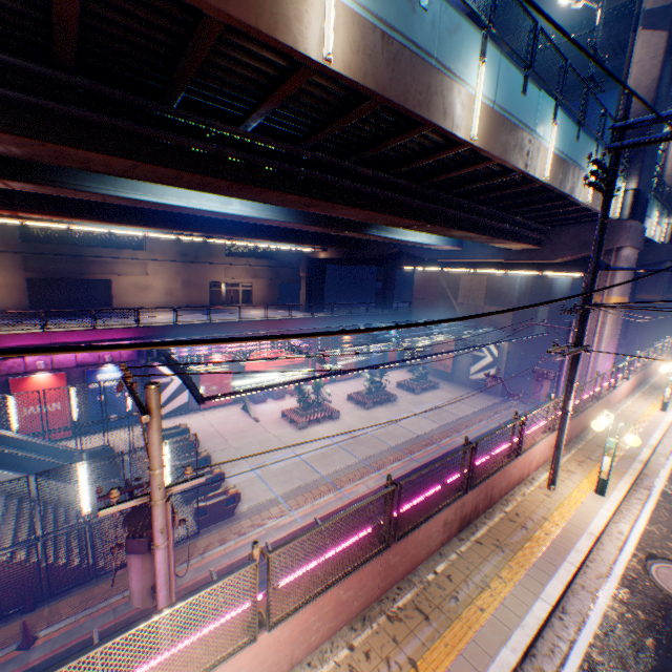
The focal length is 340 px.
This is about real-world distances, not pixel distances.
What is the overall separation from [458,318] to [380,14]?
698cm

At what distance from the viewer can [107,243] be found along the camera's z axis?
39.0 m

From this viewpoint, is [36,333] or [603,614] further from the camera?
[36,333]

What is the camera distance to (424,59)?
24.6 feet

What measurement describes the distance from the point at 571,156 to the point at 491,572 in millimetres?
15049

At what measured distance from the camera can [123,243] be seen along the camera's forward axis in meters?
39.9

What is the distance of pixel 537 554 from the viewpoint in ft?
23.6

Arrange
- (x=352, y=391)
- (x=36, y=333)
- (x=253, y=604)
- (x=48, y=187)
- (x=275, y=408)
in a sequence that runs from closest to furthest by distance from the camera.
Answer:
(x=253, y=604), (x=48, y=187), (x=36, y=333), (x=275, y=408), (x=352, y=391)

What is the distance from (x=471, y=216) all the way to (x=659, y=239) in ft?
77.5

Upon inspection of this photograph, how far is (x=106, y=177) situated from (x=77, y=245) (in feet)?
111

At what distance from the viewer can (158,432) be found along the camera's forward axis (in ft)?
16.8

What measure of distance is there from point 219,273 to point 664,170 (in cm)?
4707

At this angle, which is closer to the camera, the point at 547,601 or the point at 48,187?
the point at 547,601

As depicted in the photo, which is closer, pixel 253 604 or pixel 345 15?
pixel 253 604

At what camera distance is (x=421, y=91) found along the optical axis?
7.64 m

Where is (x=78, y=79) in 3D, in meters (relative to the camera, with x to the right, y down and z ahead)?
(-4.81, -4.79, 6.27)

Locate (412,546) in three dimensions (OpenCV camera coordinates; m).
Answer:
(1.46, 4.03, 6.43)

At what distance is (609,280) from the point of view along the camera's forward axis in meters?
19.1

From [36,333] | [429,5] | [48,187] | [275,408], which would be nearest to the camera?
[429,5]

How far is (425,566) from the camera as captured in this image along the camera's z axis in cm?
673

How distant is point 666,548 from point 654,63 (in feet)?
74.2

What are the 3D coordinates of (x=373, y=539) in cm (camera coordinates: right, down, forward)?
(67, 368, 608)

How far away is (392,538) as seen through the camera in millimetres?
6125
